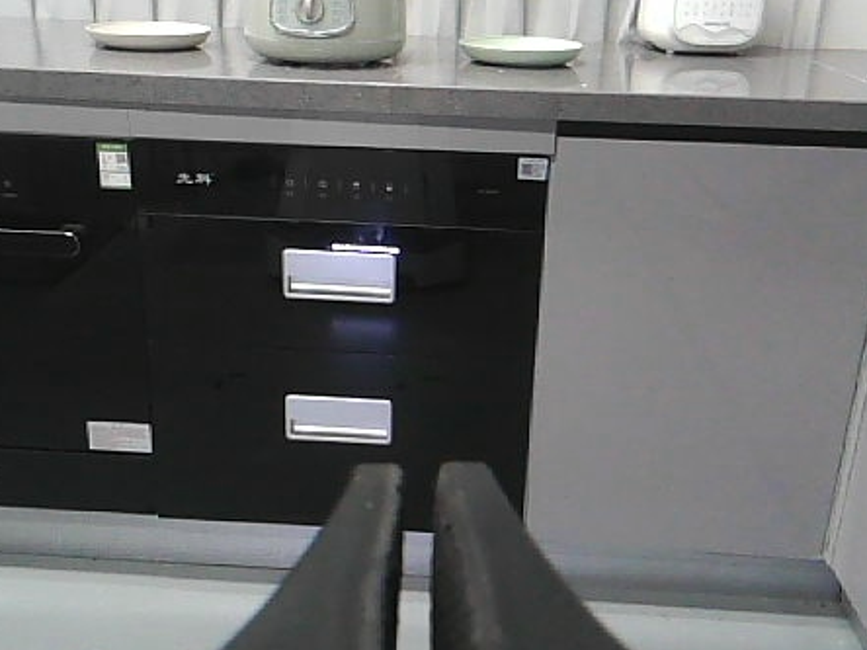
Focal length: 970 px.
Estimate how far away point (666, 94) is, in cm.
127.8
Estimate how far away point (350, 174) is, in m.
1.350
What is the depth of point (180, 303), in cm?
144.0
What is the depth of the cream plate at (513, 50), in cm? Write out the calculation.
Real size ≈ 18.0 cm
Opposite edges: (461, 47), (578, 54)
Size in pixels = √((578 - 461)² + (54 - 47)²) = 117 px
Distance from the camera = focal length × real size / size in pixels = 970 × 18.0 / 117 = 149.2 cm
